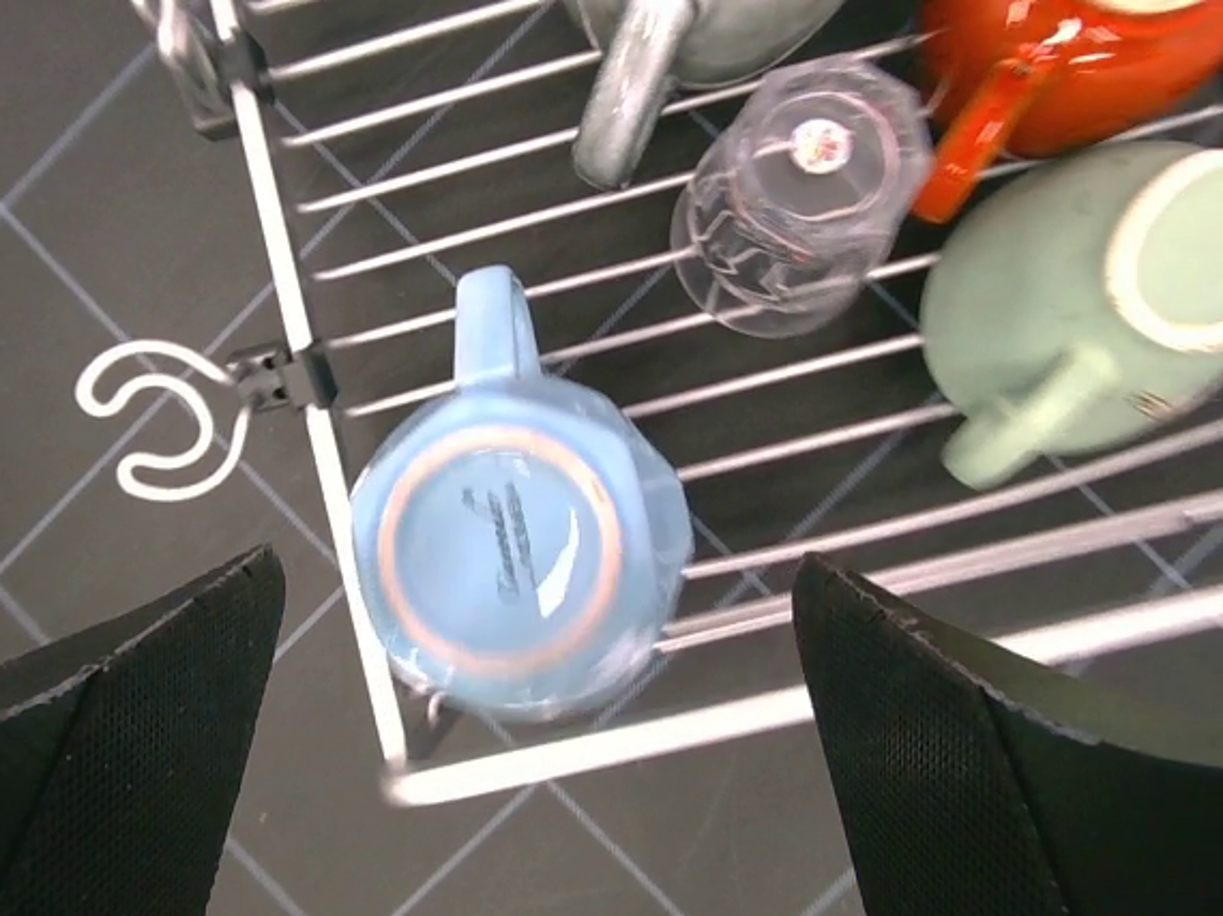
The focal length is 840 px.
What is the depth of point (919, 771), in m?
0.099
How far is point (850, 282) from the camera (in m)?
0.231
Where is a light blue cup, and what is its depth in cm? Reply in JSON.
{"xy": [513, 550], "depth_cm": 15.8}
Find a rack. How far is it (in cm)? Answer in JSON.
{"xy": [271, 198], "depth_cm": 25.5}
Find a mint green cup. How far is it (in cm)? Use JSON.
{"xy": [1084, 294], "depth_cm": 20.8}
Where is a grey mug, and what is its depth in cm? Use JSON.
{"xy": [687, 18], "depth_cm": 20.2}
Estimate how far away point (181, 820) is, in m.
0.109
